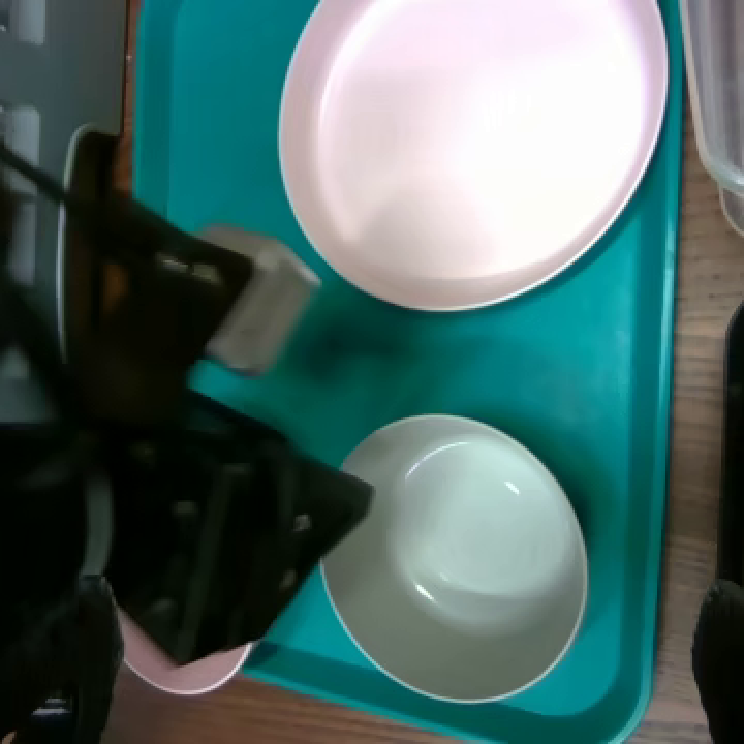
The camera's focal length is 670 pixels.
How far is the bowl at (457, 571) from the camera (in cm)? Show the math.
Physical span ≈ 12.2 cm
Edge pixels: (430, 694), (487, 426)
Span in pixels = √((487 - 430)² + (694 - 426)²) = 274 px
Distance = focal length × physical span / span in pixels = 670 × 12.2 / 274 = 29.8 cm
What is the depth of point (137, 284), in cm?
19.5
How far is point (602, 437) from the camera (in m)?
0.296
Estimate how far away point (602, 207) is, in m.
0.287
